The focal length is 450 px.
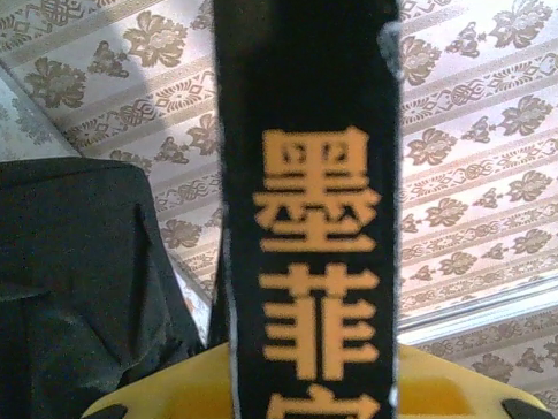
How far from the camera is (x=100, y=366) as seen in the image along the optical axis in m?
0.314

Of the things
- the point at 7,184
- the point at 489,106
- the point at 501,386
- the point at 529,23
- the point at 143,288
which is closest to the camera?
the point at 501,386

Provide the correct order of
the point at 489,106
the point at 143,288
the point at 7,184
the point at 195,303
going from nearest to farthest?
1. the point at 7,184
2. the point at 143,288
3. the point at 489,106
4. the point at 195,303

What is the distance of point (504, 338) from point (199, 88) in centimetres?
72.1

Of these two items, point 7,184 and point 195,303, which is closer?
point 7,184

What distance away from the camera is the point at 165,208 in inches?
26.93

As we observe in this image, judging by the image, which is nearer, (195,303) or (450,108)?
(450,108)

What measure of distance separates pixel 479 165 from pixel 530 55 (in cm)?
17.4

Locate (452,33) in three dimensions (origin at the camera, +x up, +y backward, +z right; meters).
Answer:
(0.210, -0.515, 0.209)

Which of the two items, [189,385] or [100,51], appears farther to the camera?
[100,51]

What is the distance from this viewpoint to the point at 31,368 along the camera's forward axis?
27.7 centimetres

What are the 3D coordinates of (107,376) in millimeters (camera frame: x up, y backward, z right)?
(-114, -316, -116)

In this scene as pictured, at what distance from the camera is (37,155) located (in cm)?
50.6

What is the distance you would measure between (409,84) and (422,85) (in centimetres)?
1.9

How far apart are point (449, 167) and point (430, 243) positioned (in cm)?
16.6

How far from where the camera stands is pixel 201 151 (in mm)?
617

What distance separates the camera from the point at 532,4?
19.44 inches

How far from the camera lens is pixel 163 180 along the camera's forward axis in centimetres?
64.6

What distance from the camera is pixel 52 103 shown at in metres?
0.557

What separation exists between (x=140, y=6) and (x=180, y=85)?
100 mm

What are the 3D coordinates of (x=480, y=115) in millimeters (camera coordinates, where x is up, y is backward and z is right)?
(129, -596, 278)

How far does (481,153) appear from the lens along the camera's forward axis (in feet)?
2.105

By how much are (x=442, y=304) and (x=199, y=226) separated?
20.20 inches
